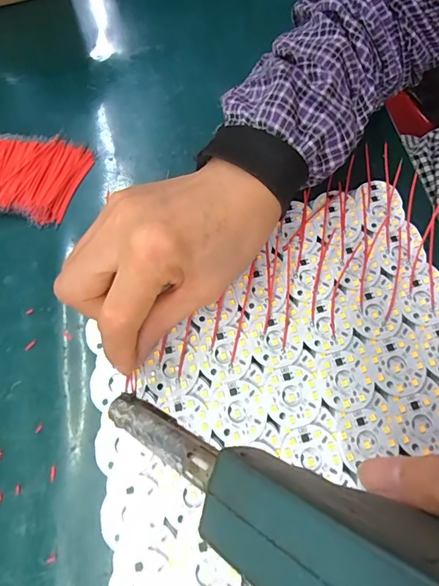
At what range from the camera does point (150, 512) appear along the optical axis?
24.3 centimetres

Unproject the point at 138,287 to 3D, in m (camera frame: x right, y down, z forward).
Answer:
(-0.037, -0.005, 0.202)

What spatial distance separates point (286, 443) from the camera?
0.815 ft

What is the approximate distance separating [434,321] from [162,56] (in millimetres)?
314

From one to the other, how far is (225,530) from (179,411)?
10.9 cm

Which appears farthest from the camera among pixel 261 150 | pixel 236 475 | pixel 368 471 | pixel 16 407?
pixel 16 407

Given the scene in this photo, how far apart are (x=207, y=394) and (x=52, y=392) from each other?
0.098 meters

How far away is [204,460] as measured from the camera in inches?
6.97

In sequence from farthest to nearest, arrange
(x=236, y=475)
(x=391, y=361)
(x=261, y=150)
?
(x=391, y=361) > (x=261, y=150) > (x=236, y=475)

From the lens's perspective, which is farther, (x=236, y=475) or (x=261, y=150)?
(x=261, y=150)

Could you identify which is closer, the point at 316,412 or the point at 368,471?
the point at 368,471

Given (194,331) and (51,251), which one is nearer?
(194,331)

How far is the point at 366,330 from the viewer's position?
0.261 m

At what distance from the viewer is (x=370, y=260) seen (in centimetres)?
27.3

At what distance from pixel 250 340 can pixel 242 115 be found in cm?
13.4

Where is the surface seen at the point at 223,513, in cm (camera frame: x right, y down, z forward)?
(0.2, 6.5, 15.0)

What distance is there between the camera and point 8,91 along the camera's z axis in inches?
14.13

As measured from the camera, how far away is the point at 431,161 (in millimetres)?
398

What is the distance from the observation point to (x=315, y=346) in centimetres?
26.0

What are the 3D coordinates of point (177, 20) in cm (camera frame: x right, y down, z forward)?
(-4.3, -27.6, 38.9)

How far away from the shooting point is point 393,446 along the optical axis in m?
0.244

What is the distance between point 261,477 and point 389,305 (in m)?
0.157

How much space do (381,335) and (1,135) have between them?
31.6 centimetres
